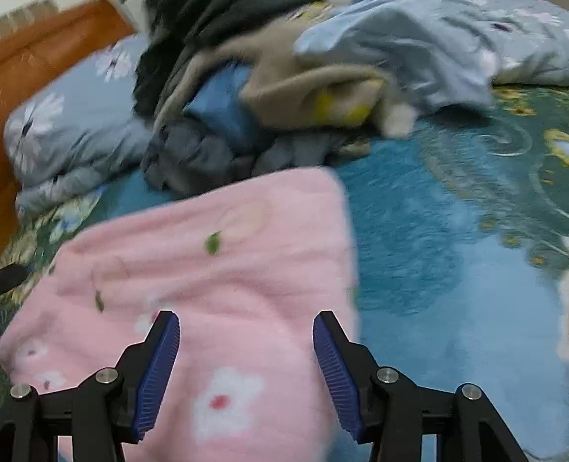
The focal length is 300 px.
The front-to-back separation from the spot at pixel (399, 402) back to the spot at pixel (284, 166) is 9 inches.
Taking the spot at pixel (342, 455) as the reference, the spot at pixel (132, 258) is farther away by 3 inches.
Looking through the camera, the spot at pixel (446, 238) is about 8 inches away.
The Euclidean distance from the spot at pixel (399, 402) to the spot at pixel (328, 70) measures 12 inches.
